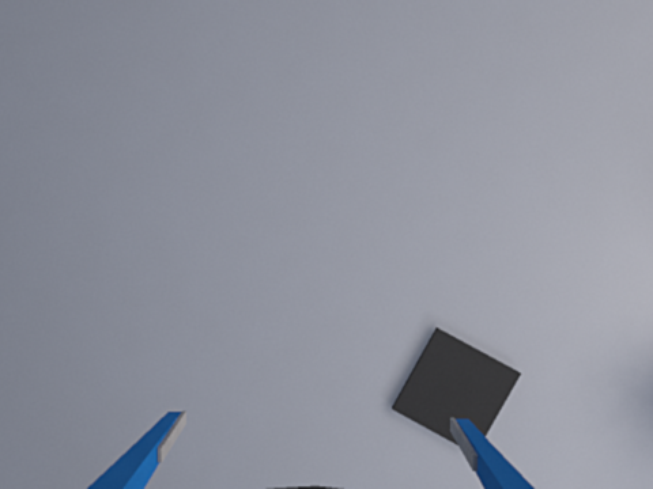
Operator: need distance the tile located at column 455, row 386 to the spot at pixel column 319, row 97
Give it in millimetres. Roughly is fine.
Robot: 271mm
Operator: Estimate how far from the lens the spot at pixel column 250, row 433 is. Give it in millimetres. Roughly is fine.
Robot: 462mm
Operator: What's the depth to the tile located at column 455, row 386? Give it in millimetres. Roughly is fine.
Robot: 449mm
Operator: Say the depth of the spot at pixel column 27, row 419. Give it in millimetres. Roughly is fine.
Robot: 468mm
